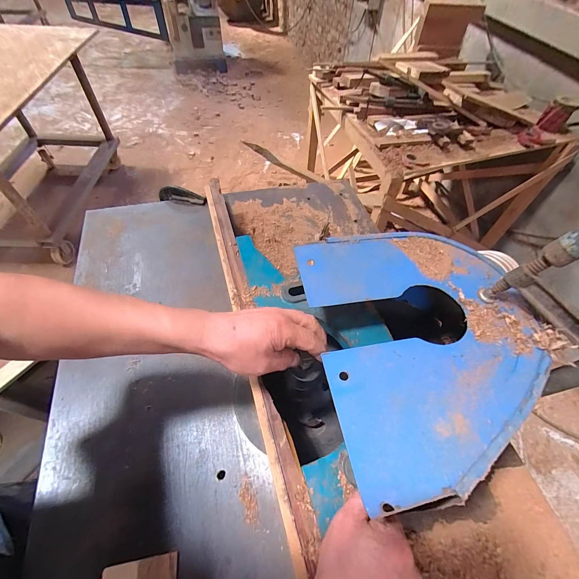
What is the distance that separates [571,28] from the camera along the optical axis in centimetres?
109.0

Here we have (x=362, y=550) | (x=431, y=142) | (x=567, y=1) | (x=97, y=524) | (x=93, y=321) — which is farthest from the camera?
(x=567, y=1)

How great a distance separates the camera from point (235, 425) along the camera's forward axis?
17.50 inches

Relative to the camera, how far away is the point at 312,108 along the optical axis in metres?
1.440

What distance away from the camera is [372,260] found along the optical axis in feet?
1.366

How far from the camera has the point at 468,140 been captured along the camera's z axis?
0.985 meters

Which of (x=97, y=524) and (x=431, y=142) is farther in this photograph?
(x=431, y=142)

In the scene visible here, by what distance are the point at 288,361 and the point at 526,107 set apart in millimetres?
1585

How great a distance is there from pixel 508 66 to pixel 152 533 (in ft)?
6.675

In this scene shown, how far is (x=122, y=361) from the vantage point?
1.601ft

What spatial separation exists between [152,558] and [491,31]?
2.087m

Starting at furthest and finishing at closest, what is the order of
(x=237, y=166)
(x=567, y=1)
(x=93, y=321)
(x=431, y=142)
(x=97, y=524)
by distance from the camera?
(x=237, y=166) > (x=567, y=1) > (x=431, y=142) > (x=97, y=524) > (x=93, y=321)

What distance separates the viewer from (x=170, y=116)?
7.703ft

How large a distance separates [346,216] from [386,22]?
2.322 m

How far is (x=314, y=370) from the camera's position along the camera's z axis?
37.2 centimetres

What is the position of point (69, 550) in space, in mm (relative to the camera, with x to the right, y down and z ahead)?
(-263, 311, 349)

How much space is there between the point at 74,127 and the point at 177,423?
2.664 meters

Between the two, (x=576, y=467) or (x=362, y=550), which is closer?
(x=362, y=550)

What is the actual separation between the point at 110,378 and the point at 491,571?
0.586 meters

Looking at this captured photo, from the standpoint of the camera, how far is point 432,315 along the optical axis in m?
0.565

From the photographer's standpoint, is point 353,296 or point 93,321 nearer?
point 93,321

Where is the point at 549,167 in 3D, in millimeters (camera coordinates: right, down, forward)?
(1015, -475, 1142)

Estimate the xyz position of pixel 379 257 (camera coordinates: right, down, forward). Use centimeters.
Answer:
(13.0, -4.7, 42.1)
